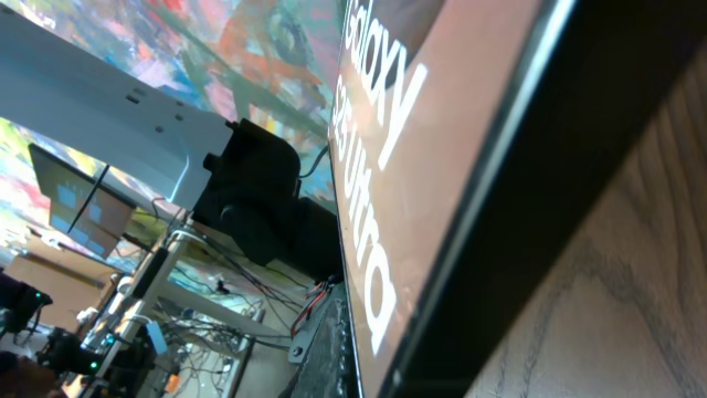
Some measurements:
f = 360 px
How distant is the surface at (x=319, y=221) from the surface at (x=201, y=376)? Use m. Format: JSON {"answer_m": 2.838}
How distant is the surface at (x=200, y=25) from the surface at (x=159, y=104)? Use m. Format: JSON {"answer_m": 0.752}
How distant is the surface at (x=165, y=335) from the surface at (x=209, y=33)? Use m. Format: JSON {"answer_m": 0.931}
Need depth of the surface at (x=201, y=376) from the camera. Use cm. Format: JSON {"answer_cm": 260.9}
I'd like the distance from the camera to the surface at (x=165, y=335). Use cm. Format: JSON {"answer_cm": 115.6}
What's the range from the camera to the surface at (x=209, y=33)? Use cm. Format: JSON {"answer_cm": 87.9}
